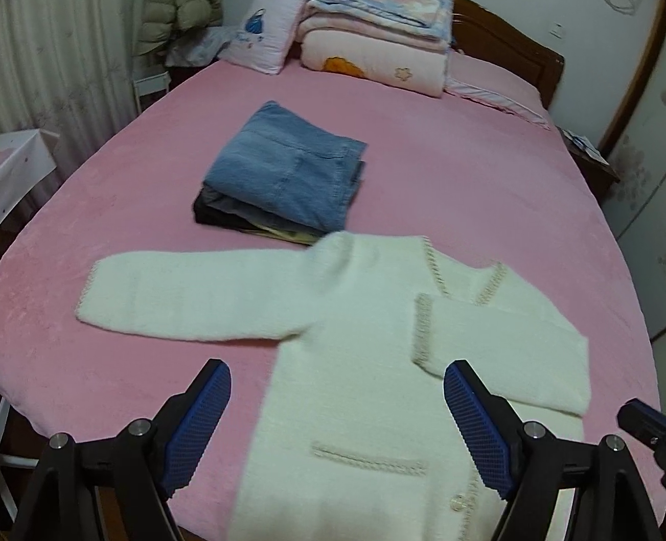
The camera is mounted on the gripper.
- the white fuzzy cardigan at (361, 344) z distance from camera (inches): 17.5
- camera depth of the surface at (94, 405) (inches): 13.2
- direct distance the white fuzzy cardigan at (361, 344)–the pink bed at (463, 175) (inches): 24.2
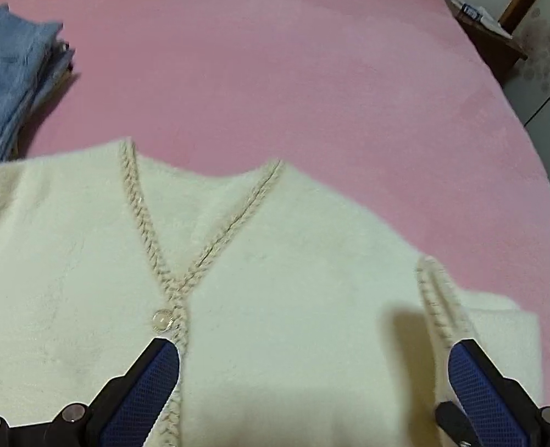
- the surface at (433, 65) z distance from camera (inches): 26.0
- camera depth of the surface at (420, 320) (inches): 12.3
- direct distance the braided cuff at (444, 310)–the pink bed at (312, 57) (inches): 19.7
